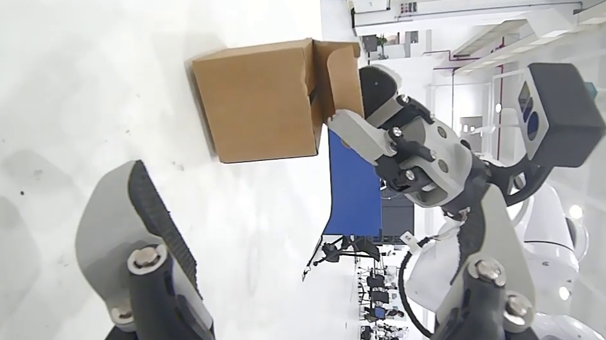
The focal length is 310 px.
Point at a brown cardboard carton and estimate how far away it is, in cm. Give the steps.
Position in the image: (268, 100)
Endpoints: (204, 110), (361, 90)
Size in the image = √((361 − 204)² + (110 − 90)²) = 158 px
Real size ≈ 11.8 cm
Distance from the camera = focal length × real size ÷ size in the image = 310 × 11.8 ÷ 158 = 23.2 cm
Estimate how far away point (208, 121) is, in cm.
23.7
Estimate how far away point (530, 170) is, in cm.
22.6
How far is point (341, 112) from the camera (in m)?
0.214
